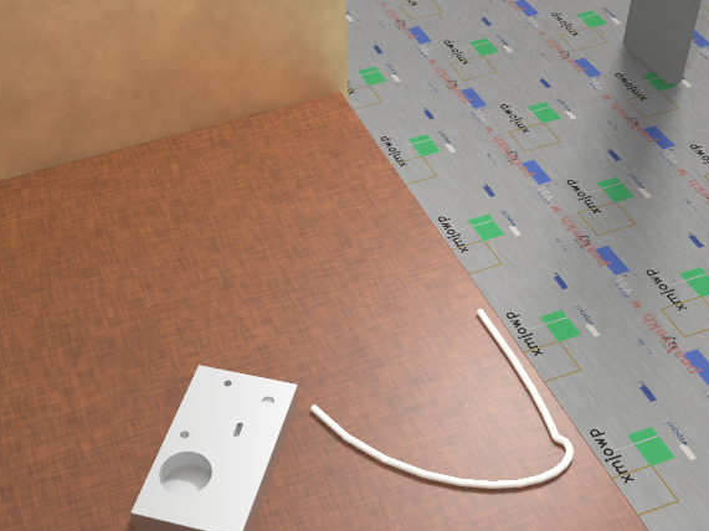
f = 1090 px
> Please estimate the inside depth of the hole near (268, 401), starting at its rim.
0.3cm
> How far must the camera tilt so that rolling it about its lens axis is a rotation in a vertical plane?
44°
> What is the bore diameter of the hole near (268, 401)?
1.2cm
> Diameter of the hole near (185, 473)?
4.8cm
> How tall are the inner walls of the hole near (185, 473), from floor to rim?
2.1cm
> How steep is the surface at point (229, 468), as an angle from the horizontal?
0°
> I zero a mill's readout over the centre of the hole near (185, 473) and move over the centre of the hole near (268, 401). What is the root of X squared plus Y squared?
10.8cm
